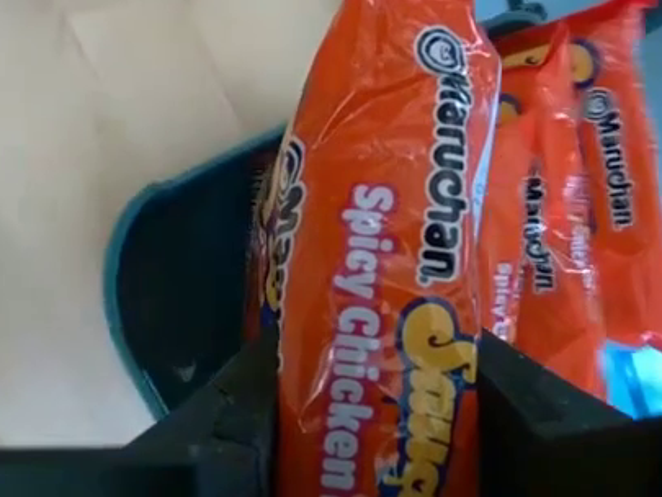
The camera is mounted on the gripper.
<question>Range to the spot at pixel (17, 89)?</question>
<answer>18.3 cm</answer>
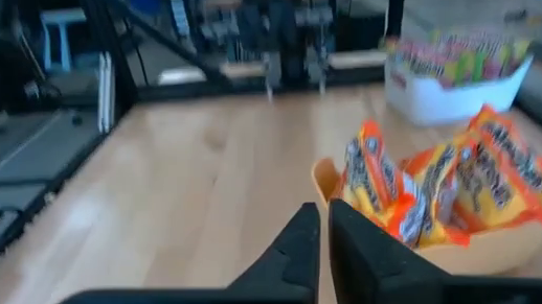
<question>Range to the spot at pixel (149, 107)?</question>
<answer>71.4 cm</answer>
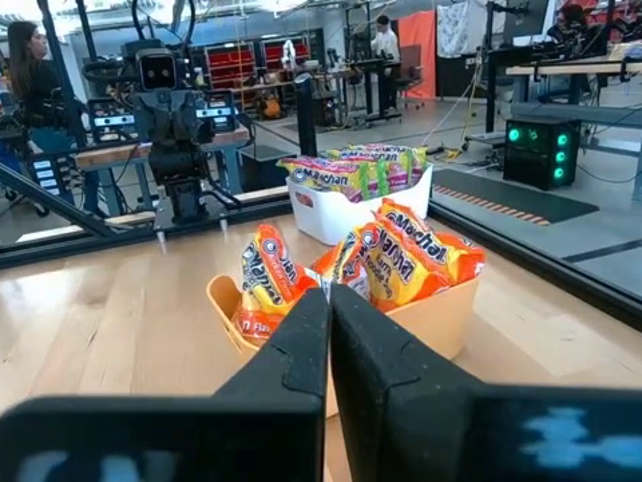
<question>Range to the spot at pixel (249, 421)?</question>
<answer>3.6 cm</answer>
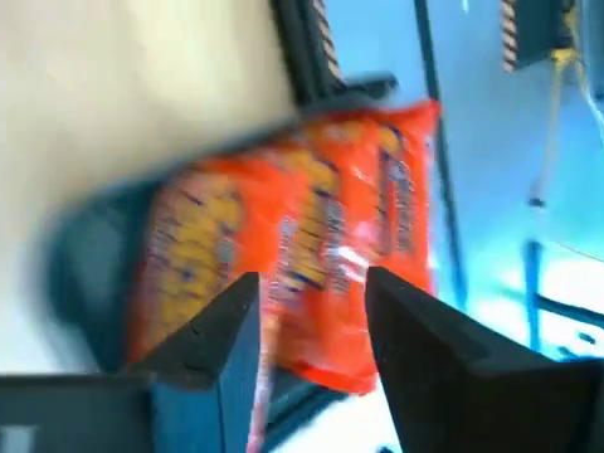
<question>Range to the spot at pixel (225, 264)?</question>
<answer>17.6 cm</answer>
